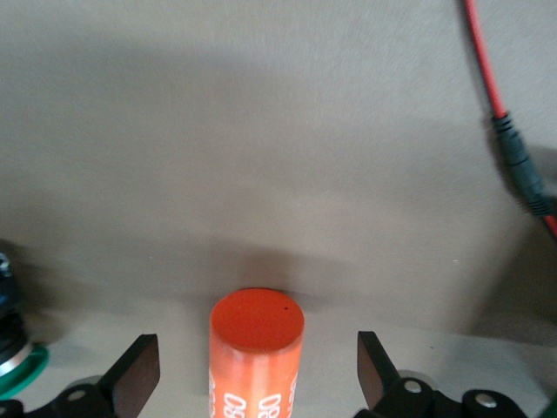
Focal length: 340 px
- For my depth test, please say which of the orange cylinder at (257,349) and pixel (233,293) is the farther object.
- Pixel (233,293).
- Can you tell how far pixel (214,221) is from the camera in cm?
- 16.4 cm.
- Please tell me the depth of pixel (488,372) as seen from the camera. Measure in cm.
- 21.8 cm.
